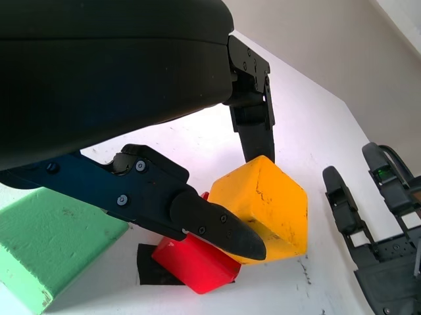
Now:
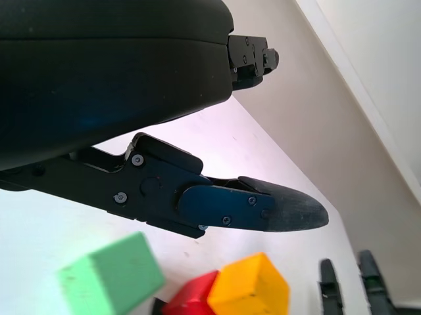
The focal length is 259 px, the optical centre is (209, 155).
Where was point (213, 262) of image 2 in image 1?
[208, 185]
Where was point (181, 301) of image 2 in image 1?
[167, 245]
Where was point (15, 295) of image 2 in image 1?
out of view
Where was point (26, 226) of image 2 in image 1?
out of view
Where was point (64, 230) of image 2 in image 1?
out of view
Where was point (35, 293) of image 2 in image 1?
out of view
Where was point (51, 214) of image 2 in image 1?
out of view
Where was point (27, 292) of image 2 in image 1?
out of view
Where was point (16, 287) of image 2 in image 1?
out of view
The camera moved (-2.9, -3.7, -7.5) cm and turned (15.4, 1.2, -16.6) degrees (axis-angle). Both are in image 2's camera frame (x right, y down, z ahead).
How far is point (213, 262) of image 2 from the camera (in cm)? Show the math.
Same point in image 1: (208, 185)
Lens distortion: small
Without the rotation = (208, 185) rotated by (-15.4, -1.2, 16.6) degrees = (183, 256)
Parallax in x = 183 − 213 = -30 px
Pixels from centre = 183 − 209 = -26 px
Depth = (focal length × move right − pixels from centre × move ahead) / parallax = (259 × (-2.9) − (-26) × (-7.5)) / (-30) = (-751.1 − 195) / (-30) = -946.1 / (-30) = 31.5 cm
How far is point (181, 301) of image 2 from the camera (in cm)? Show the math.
Same point in image 1: (167, 245)
Lens distortion: small
Without the rotation = (167, 245) rotated by (-15.4, -1.2, 16.6) degrees = (117, 313)
Parallax in x = 117 − 181 = -64 px
Pixels from centre = 117 − 209 = -92 px
Depth = (focal length × move right − pixels from centre × move ahead) / parallax = (259 × (-2.9) − (-92) × (-7.5)) / (-64) = (-751.1 − 690) / (-64) = -1441.1 / (-64) = 22.5 cm
